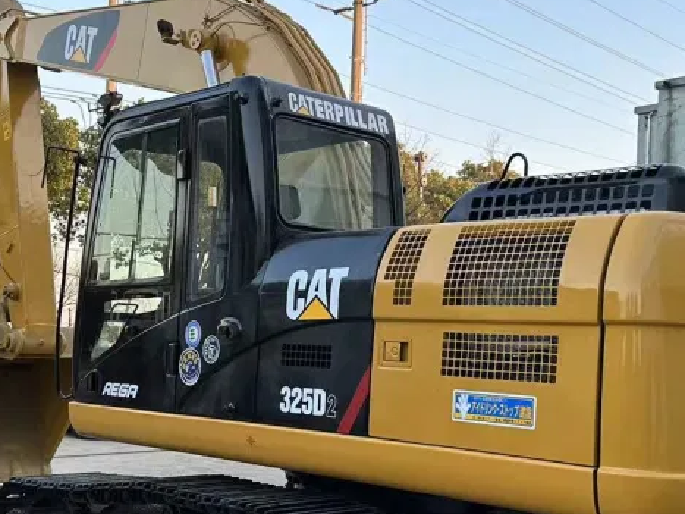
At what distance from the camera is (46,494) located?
629 cm

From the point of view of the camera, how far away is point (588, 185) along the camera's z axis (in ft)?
13.5

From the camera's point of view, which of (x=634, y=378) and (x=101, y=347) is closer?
(x=634, y=378)

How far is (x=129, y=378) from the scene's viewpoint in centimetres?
540

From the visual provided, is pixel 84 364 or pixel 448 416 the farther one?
pixel 84 364

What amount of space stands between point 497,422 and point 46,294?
3.83m

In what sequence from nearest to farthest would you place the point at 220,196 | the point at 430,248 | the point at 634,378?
the point at 634,378 < the point at 430,248 < the point at 220,196

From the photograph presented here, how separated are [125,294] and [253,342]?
99cm

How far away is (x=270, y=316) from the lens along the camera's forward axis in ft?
15.4

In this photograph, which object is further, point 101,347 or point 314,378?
point 101,347

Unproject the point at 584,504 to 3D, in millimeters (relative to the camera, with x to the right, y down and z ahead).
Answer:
(765, 781, 3492)

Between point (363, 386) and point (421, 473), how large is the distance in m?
0.44

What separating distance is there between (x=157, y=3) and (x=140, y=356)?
6.89ft

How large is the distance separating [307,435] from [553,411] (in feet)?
3.93

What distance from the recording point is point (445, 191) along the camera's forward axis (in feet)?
137

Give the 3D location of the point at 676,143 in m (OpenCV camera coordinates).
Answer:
(4.97, -1.69, 16.49)

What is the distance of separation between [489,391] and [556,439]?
0.32 metres

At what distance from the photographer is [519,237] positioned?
388 centimetres

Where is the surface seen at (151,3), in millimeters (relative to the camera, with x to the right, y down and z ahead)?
(-1041, -1385, 6271)

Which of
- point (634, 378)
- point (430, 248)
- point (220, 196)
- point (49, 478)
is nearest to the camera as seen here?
point (634, 378)

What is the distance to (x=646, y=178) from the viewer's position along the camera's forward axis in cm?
394

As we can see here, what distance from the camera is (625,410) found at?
341cm

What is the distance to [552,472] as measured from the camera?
359cm
